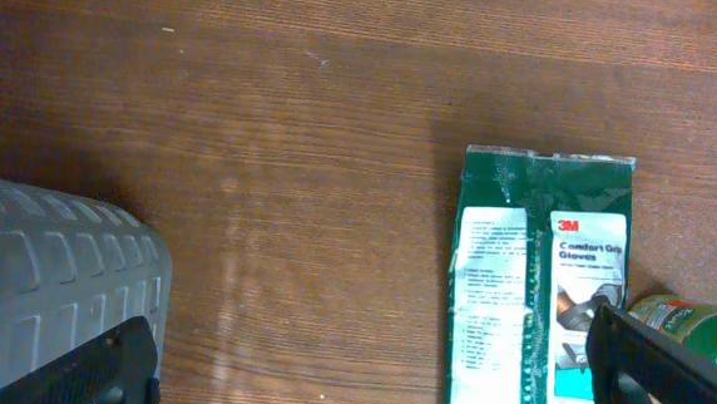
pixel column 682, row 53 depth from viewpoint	31.4 cm
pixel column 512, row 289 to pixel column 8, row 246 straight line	28.4 cm
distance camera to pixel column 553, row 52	31.7 cm
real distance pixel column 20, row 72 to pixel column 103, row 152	9.6 cm
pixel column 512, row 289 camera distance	29.5 cm
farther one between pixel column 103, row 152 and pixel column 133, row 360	pixel column 103, row 152
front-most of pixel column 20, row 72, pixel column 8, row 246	pixel column 8, row 246
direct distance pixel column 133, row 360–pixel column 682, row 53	40.9 cm
